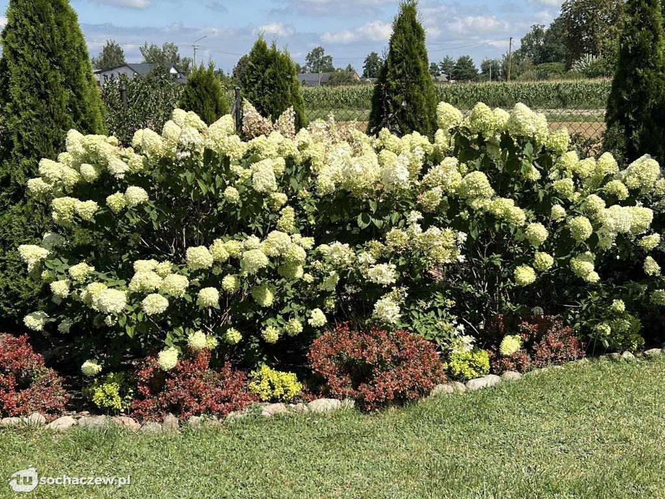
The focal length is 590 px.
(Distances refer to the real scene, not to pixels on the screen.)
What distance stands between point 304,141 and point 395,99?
345 centimetres

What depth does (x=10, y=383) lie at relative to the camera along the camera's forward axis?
370 centimetres

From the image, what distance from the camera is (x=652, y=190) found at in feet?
14.6

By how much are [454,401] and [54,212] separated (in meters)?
2.79

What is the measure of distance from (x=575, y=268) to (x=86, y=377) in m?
3.55

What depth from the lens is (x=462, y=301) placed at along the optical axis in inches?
186

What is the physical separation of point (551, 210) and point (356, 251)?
1.42 metres

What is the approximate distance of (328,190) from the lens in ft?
12.7

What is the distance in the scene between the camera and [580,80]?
27766 mm

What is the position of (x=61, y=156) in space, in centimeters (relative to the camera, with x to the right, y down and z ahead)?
(-185, -64, 404)

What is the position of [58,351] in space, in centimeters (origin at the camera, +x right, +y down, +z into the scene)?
(-204, 76, 442)

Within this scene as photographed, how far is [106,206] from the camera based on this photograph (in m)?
3.71

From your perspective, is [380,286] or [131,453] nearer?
[131,453]

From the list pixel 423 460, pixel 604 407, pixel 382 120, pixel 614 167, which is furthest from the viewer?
pixel 382 120

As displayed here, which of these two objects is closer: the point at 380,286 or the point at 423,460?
the point at 423,460

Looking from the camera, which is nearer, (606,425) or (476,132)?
(606,425)

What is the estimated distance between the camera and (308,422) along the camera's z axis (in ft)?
11.5

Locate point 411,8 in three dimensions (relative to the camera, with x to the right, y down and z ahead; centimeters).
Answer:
(97, -296, 727)

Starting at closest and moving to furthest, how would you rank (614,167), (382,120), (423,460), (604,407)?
(423,460)
(604,407)
(614,167)
(382,120)

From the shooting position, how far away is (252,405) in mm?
3646

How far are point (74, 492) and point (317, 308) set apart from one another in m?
1.77

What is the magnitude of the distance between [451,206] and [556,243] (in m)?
0.81

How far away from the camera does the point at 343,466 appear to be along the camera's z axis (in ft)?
9.86
